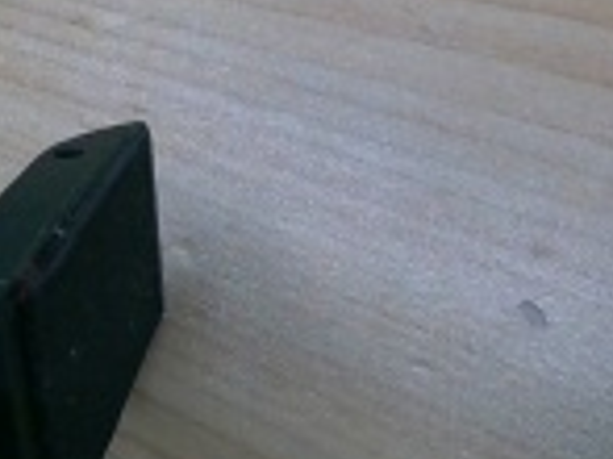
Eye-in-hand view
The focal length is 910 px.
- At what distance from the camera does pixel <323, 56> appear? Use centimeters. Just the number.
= 12.1
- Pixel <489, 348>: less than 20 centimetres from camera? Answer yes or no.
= yes
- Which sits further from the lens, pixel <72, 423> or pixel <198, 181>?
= pixel <198, 181>
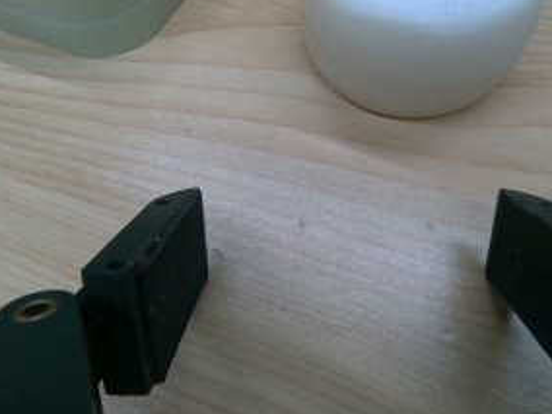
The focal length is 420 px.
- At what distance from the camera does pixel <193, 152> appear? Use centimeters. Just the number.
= 12.5
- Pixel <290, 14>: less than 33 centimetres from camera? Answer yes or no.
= yes
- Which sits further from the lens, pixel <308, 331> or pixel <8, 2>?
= pixel <8, 2>
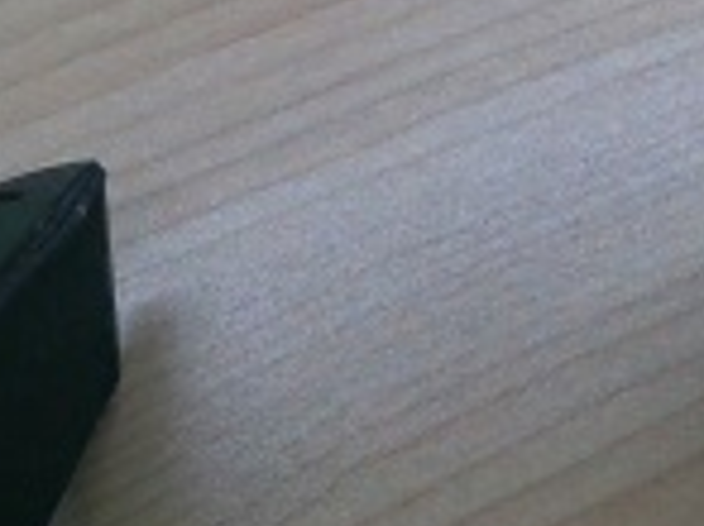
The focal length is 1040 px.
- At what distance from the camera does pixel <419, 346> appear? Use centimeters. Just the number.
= 11.2
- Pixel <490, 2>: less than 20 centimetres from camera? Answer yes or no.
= yes
